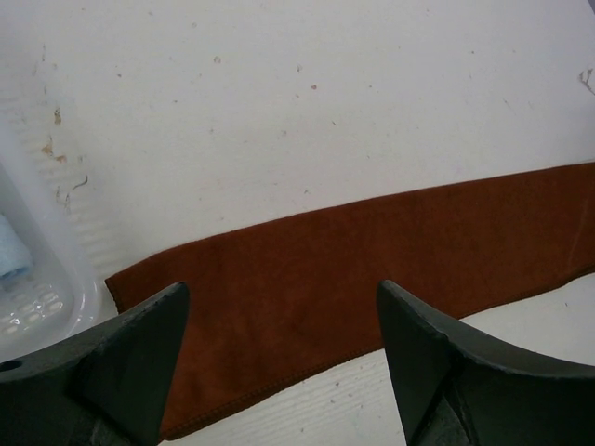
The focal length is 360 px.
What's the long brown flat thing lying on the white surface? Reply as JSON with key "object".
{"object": "brown cloth"}
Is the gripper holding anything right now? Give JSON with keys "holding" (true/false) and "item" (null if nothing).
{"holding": false, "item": null}
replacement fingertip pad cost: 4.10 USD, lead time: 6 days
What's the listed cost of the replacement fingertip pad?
The replacement fingertip pad costs 4.10 USD.
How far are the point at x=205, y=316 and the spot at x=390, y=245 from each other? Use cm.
About 19.4 cm apart.
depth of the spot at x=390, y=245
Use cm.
The spot at x=390, y=245 sits about 37.3 cm away.
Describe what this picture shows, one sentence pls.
A wrist camera view of two dark gripper fingers over a brown cloth on a speckled white surface, with part of a clear plastic container holding something light blue at the left edge.
